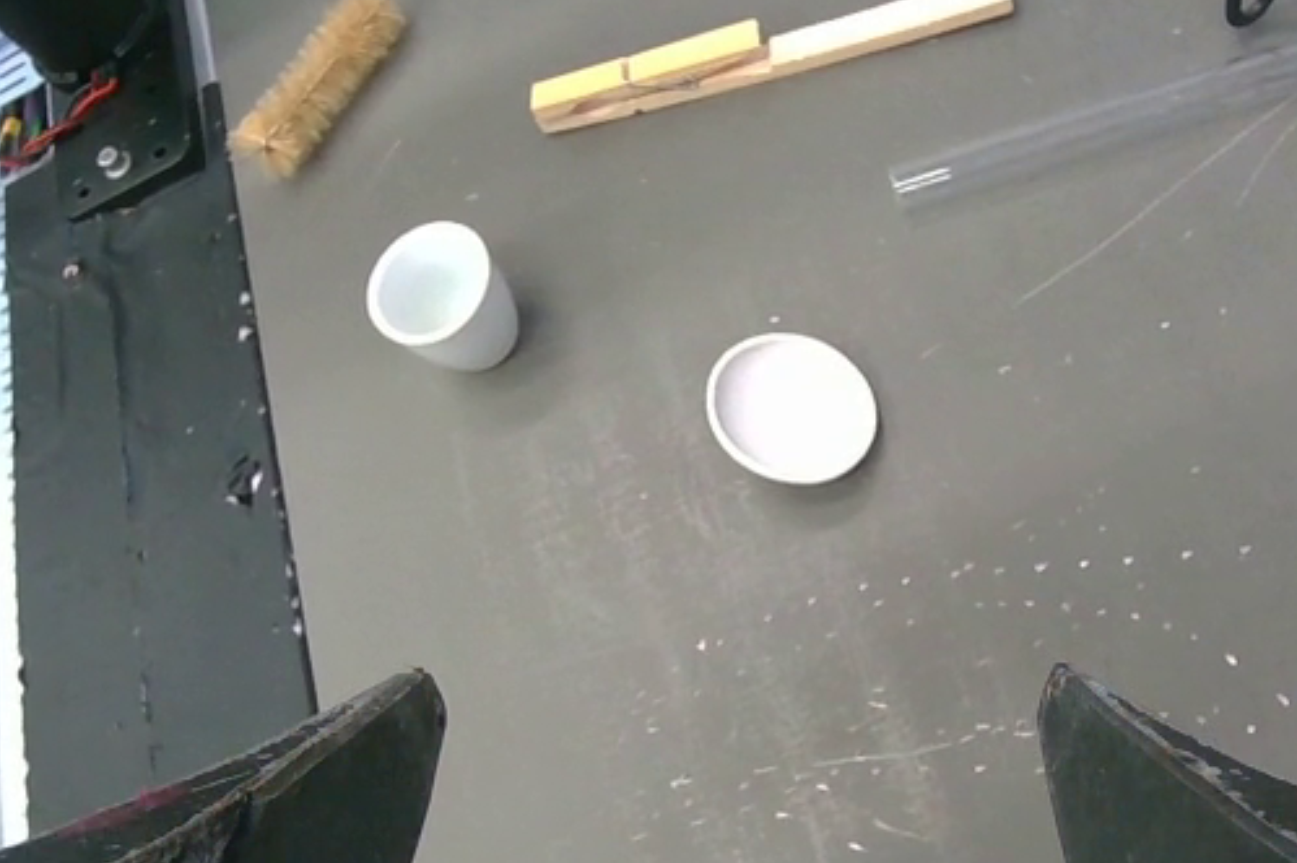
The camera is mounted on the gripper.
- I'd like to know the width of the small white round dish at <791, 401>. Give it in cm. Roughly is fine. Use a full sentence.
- To grasp the small white round dish at <791, 401>, the gripper must open about 5 centimeters.
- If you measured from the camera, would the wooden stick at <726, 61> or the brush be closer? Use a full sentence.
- Looking at the wooden stick at <726, 61> and the brush, the camera sits closer to the wooden stick.
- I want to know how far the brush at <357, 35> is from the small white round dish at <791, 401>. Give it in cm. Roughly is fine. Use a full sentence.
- The brush at <357, 35> and the small white round dish at <791, 401> sit about 26 centimeters from each other.
